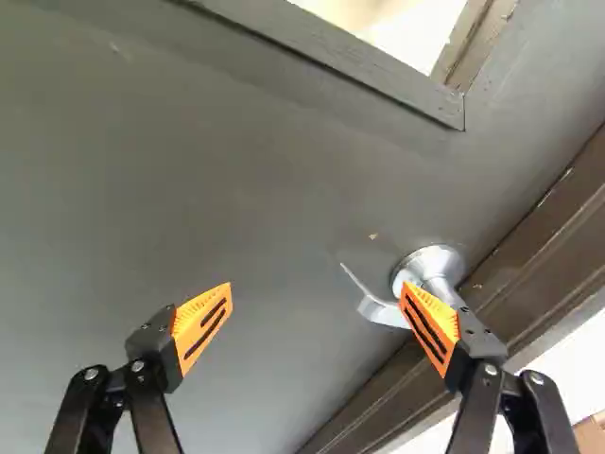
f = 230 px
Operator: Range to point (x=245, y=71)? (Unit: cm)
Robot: About 14.7 cm from the camera.
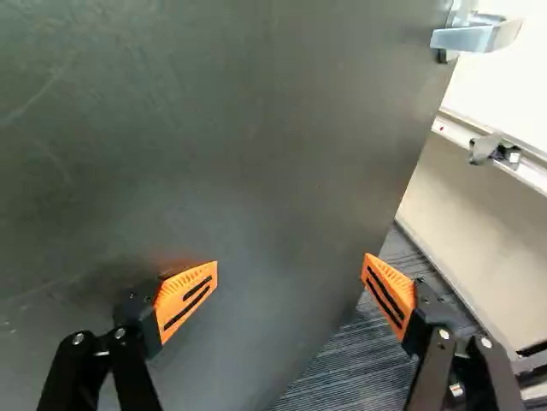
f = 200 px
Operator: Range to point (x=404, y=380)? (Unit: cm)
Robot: About 73.9 cm from the camera.
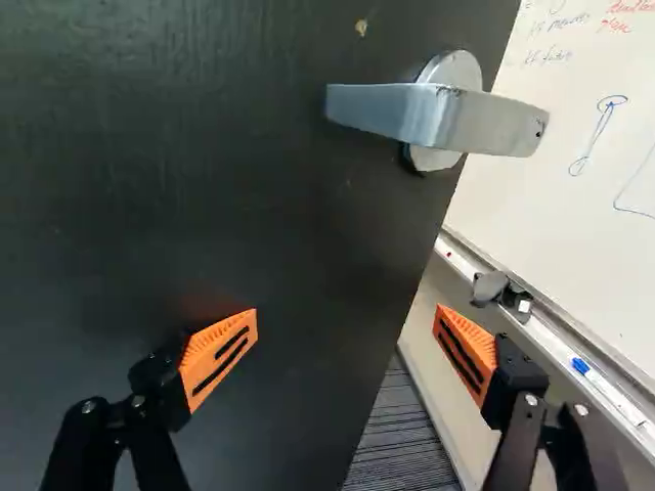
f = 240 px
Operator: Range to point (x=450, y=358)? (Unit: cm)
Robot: About 15.5 cm from the camera.
